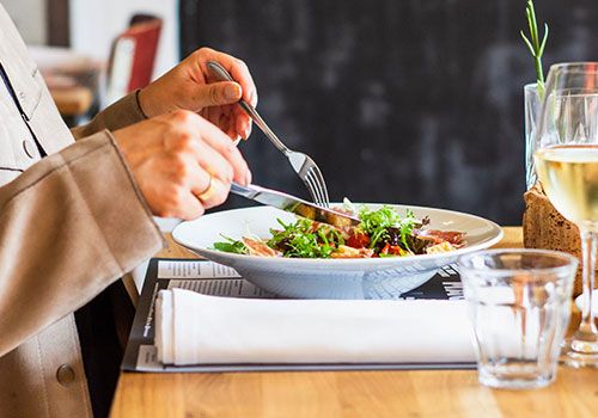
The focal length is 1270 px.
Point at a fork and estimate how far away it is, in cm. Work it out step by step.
Pixel: (292, 155)
Opposite edges: (209, 61), (329, 204)
Span in pixels = √((329 - 209)² + (204 - 61)²) = 187 px
Physical span ≈ 17.2 cm
Distance from the camera = focal length · physical span / span in pixels = 1270 · 17.2 / 187 = 116.8 cm
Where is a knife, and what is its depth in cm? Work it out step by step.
Pixel: (293, 204)
Opposite edges: (231, 185), (360, 222)
Span in pixels = √((360 - 231)² + (222 - 185)²) = 134 px
Physical span ≈ 10.4 cm
Distance from the camera = focal length · physical span / span in pixels = 1270 · 10.4 / 134 = 98.6 cm
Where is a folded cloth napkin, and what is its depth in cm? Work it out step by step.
Pixel: (309, 330)
Opposite edges: (156, 327), (469, 332)
Span in pixels = √((469 - 156)² + (332 - 327)²) = 313 px
Physical span ≈ 21.6 cm
Distance from the camera = focal length · physical span / span in pixels = 1270 · 21.6 / 313 = 87.6 cm
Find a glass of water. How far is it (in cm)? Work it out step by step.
Pixel: (518, 313)
Opposite edges: (517, 388), (519, 249)
Span in pixels = √((519 - 517)² + (388 - 249)²) = 139 px
Physical span ≈ 9.2 cm
Distance from the camera = focal length · physical span / span in pixels = 1270 · 9.2 / 139 = 84.1 cm
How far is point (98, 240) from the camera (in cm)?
88.9
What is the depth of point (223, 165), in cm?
91.8
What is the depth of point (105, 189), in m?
0.886
